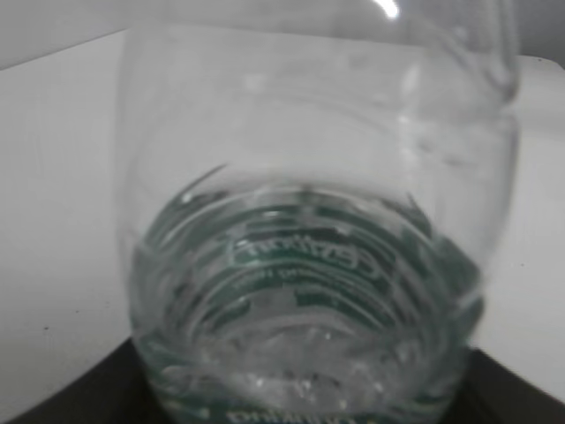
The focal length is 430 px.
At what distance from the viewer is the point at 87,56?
49.9 centimetres

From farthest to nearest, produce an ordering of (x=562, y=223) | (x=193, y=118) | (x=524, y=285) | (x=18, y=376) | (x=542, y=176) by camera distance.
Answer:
1. (x=193, y=118)
2. (x=542, y=176)
3. (x=562, y=223)
4. (x=524, y=285)
5. (x=18, y=376)

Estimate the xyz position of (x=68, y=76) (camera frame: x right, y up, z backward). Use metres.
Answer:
(-0.214, 0.121, -0.437)

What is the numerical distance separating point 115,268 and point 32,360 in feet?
0.177

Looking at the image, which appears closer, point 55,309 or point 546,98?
point 55,309

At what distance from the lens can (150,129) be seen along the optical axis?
1.121ft

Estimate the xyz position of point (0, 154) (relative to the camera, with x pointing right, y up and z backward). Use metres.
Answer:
(-0.189, 0.029, -0.294)

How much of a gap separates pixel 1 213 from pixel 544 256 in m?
0.294

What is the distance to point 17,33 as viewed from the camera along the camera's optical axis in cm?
44.9

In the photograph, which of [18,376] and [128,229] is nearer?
[18,376]

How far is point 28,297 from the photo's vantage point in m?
0.188

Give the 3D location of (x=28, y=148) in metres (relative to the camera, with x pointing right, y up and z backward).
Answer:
(-0.176, 0.034, -0.304)

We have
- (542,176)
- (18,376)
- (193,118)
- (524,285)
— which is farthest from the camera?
(193,118)

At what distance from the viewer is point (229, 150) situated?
322 mm

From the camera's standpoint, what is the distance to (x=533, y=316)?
0.197 m

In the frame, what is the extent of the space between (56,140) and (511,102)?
41.4 cm

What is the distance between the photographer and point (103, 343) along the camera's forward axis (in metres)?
0.171

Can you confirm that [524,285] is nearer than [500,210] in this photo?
Yes

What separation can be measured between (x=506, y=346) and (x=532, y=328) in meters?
0.019

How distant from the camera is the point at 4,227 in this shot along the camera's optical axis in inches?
9.00

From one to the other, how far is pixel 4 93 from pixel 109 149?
0.157 metres

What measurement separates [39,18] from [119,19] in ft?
0.482

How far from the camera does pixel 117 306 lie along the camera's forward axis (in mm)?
187
